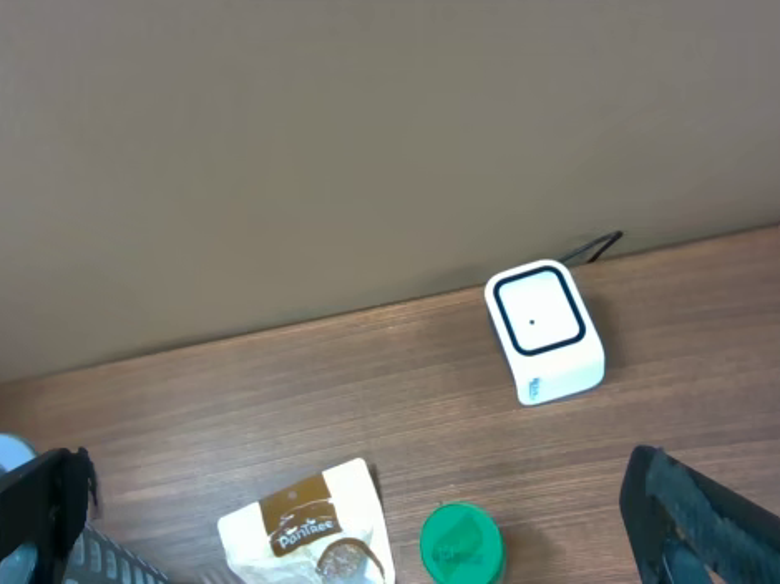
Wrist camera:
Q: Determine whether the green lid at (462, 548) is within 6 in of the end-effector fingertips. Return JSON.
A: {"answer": false}
